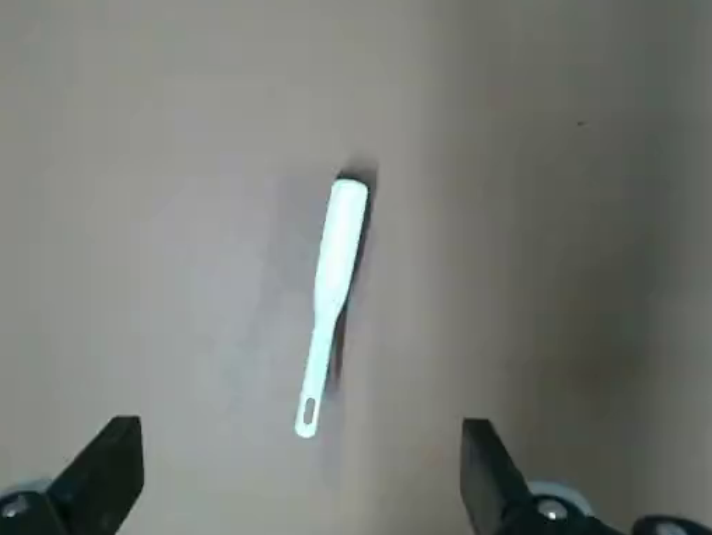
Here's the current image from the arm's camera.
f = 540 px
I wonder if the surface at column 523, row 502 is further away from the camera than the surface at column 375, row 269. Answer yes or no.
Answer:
No.
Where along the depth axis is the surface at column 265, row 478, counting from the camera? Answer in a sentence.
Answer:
The distance between the lens and the surface at column 265, row 478 is 0.673 m.
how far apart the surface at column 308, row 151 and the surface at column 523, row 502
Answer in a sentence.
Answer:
The direct distance between the surface at column 308, row 151 and the surface at column 523, row 502 works out to 0.541 m.
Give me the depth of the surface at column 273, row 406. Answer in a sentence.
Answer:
The surface at column 273, row 406 has a depth from the camera of 0.659 m.
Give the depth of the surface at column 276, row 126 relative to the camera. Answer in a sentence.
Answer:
The surface at column 276, row 126 lies at roughly 0.608 m from the camera.
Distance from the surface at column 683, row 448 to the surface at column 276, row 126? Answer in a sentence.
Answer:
The straight-line distance between the surface at column 276, row 126 and the surface at column 683, row 448 is 0.611 m.
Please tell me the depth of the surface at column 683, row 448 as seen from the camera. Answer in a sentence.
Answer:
The depth at the surface at column 683, row 448 is 0.664 m.
